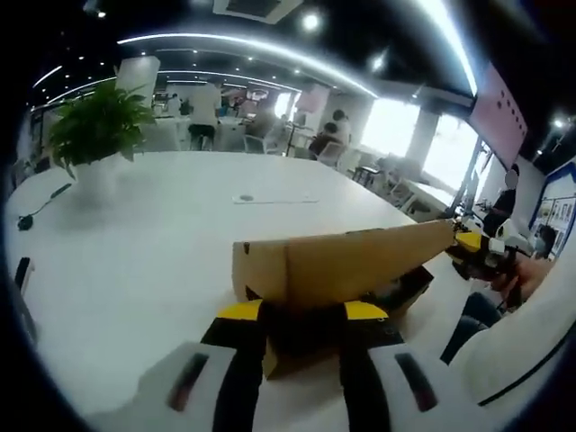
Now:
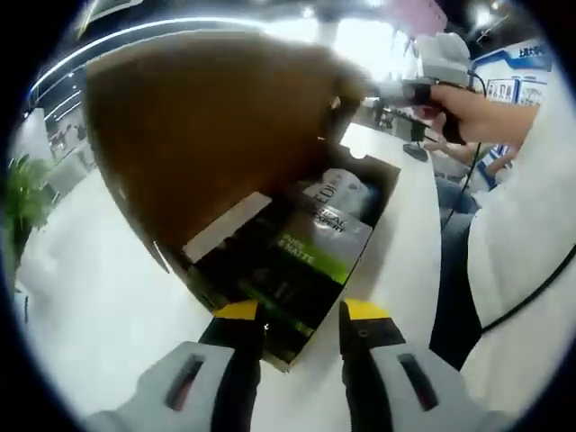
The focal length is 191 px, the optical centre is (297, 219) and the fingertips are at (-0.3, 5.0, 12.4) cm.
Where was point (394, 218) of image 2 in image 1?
[424, 318]
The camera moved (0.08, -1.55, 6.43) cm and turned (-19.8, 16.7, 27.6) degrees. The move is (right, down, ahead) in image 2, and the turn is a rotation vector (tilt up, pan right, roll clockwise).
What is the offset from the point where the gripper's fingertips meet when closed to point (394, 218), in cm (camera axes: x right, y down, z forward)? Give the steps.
In image 1: (424, 318)
Lens distortion: too large to triangulate
Depth ≈ 31.2 cm
Right of the camera ≈ 17.4 cm
Down from the camera ≈ -0.2 cm
From the fingertips = (right, down, depth) − fingertips = (17.4, -0.2, 31.2) − (-0.3, 5.0, 12.4) = (17.7, -5.2, 18.8) cm
Would closing now pinch that exact spot? no
